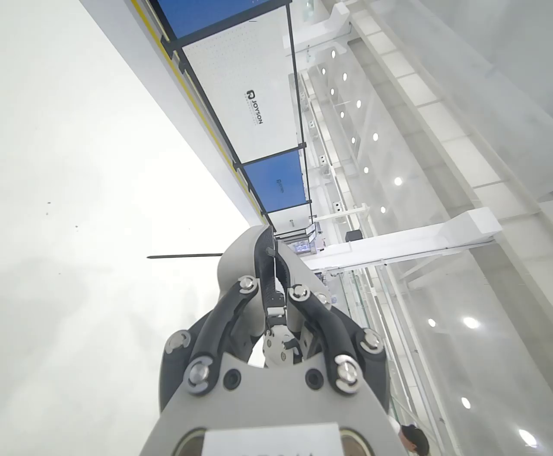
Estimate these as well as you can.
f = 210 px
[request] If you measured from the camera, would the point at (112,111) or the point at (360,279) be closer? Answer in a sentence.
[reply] Between the point at (360,279) and the point at (112,111), the nearer to the camera turns out to be the point at (112,111).
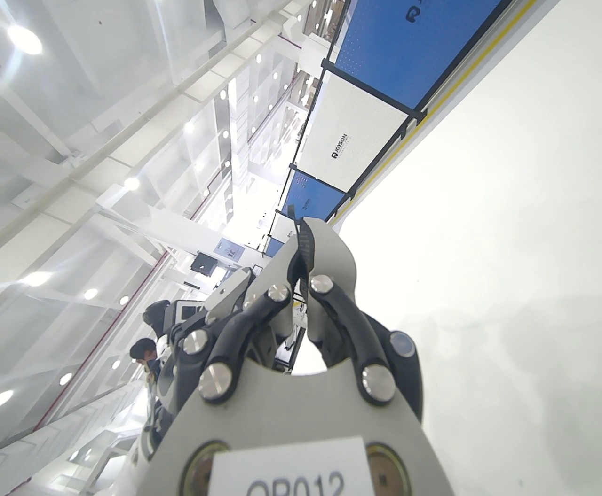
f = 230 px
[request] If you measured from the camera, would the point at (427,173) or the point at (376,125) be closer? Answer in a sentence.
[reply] Between the point at (376,125) and the point at (427,173), the nearer to the camera turns out to be the point at (427,173).
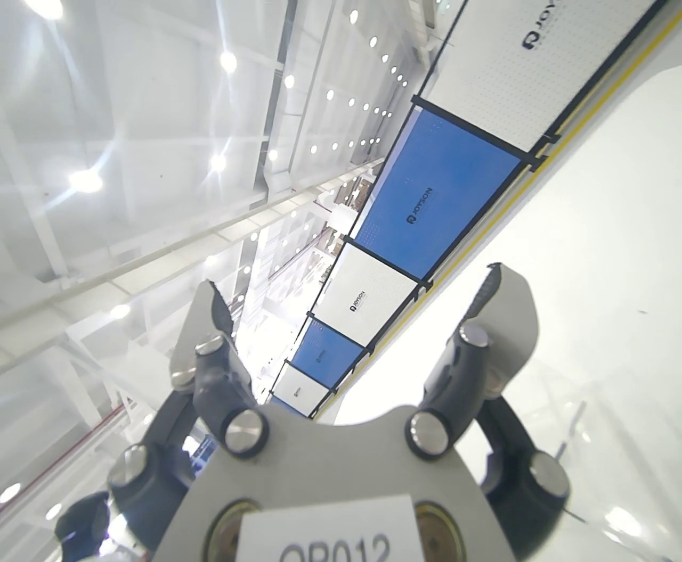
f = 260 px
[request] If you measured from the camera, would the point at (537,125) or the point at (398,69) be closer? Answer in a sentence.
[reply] Between the point at (398,69) and the point at (537,125), the nearer to the camera turns out to be the point at (537,125).
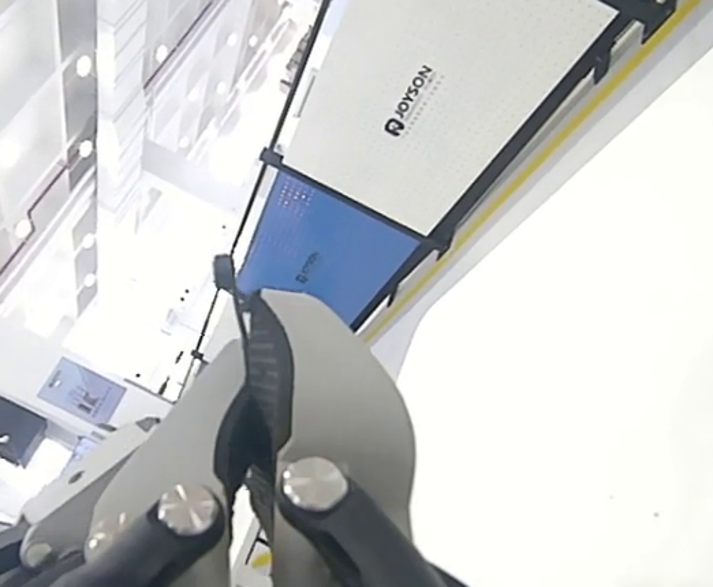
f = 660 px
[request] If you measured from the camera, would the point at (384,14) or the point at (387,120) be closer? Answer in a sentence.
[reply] Between the point at (387,120) and the point at (384,14), the nearer to the camera turns out to be the point at (384,14).
